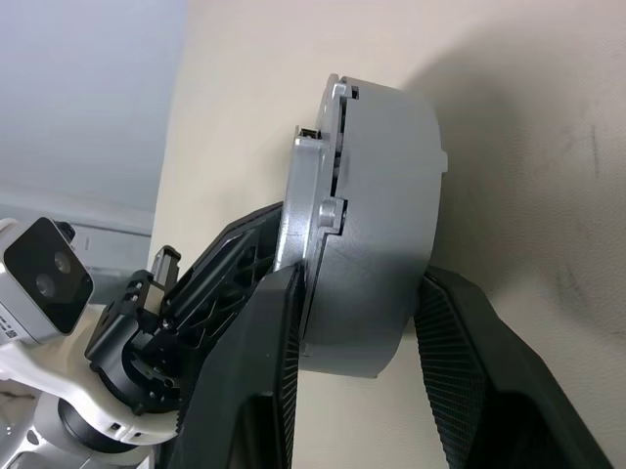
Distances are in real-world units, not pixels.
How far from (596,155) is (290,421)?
98mm

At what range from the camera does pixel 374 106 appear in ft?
0.308

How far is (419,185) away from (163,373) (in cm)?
12.5

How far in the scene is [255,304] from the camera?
0.240 feet

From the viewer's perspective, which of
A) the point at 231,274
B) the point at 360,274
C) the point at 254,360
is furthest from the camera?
the point at 231,274

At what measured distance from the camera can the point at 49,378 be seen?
145 millimetres

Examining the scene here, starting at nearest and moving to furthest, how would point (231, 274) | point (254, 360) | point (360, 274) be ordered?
point (254, 360), point (360, 274), point (231, 274)

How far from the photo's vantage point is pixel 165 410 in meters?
0.155

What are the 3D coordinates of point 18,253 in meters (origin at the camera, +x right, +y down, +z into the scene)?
(-0.106, 0.007, 0.138)

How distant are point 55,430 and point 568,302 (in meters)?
0.212

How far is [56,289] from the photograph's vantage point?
14.9 centimetres

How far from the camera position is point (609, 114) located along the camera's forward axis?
0.097 metres

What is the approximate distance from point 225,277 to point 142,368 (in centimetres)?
5.3

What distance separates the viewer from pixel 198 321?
148 mm

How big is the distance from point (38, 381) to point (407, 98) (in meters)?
0.165

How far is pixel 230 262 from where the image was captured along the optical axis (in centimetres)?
13.7

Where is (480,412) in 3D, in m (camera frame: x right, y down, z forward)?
(0.027, 0.028, 0.060)

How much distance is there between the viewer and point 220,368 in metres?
0.063

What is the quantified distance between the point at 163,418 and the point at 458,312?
136mm

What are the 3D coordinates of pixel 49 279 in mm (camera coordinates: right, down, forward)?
(-101, 17, 148)

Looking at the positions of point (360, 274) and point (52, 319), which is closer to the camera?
point (360, 274)

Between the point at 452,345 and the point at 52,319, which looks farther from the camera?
the point at 52,319

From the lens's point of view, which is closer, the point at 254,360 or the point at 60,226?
the point at 254,360
